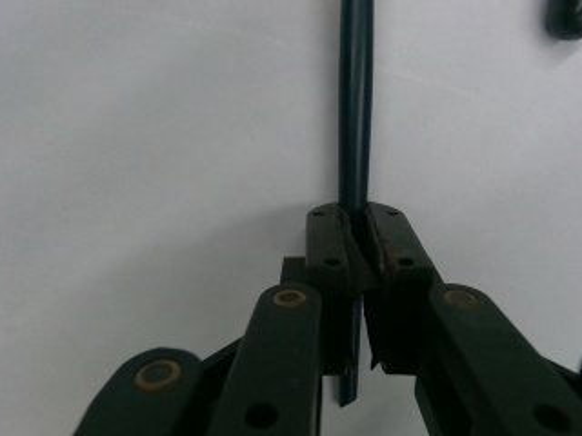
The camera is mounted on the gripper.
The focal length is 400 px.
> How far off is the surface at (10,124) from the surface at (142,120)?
3.1 centimeters.
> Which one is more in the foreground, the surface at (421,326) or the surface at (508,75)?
The surface at (421,326).
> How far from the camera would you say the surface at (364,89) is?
8.8 centimeters.
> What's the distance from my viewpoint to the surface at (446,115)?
10.2 centimeters.
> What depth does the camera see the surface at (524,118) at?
10.3 centimeters.
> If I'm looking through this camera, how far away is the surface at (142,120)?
9.8 centimeters.
